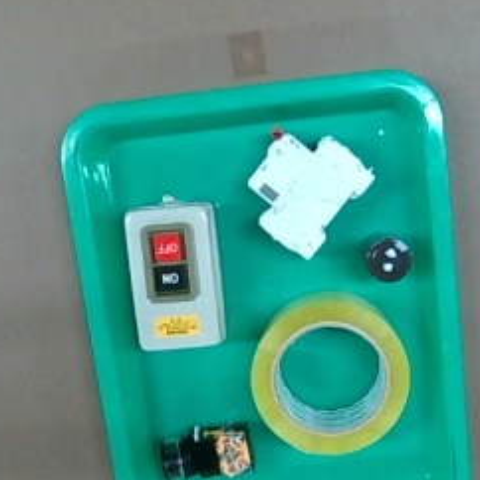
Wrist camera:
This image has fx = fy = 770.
Q1. Treating the image as a 2D array with row 0 at the bottom, is the white circuit breaker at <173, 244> in a higher-numbered row than the tape? Answer in JSON.
A1. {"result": "yes"}

Q2. In a smallest-to-largest lineup, would putting the green tray at <181, 145> after the white circuit breaker be a mistake? Answer in JSON.
A2. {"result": "no"}

Q3. What sign is the tape's horizontal offset from centre if leftward counts as positive, negative or positive? Answer in JSON.
A3. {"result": "negative"}

Q4. With x increasing toward the image's left edge, which of the tape or the white circuit breaker has the larger x? Answer in JSON.
A4. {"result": "the white circuit breaker"}

Q5. Suppose I mirror this picture across its vertical axis. Would the black capacitor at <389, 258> then appear on the right or left? Answer in JSON.
A5. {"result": "left"}

Q6. To drag a cursor across this photo from the black capacitor to the white circuit breaker, which way would you move the mouse, right or left? Answer in JSON.
A6. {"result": "left"}

